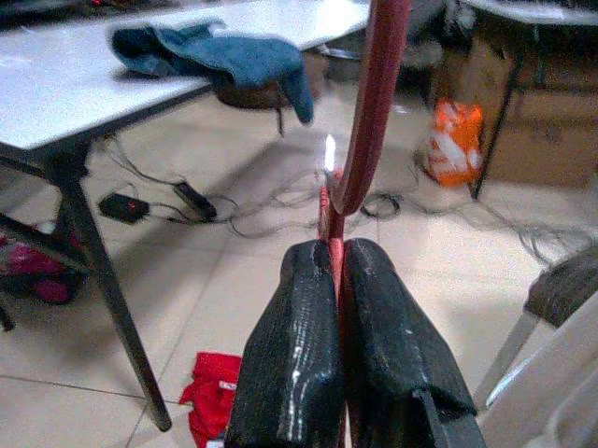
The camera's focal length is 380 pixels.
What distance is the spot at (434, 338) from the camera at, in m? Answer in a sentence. The depth is 0.065 metres.
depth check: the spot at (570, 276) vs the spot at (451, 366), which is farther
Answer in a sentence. The spot at (570, 276), it's more distant.
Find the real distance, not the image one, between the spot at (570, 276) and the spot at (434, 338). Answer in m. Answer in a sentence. My estimate is 0.703 metres.
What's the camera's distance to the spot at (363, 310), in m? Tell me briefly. 0.069 metres, roughly.
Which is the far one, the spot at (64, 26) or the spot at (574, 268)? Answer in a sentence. The spot at (64, 26) lies farther out.
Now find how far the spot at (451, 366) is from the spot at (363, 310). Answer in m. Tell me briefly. About 0.017 metres.
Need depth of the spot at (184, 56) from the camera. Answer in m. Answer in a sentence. The depth is 0.557 metres.
